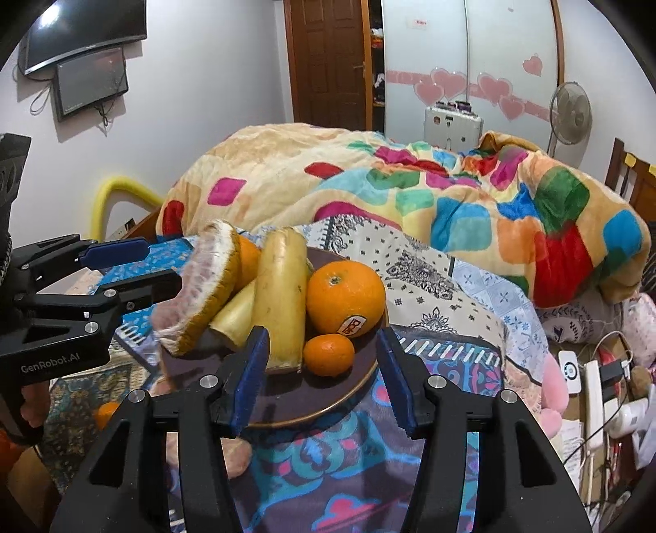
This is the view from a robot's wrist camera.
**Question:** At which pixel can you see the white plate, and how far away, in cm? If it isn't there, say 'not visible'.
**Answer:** not visible

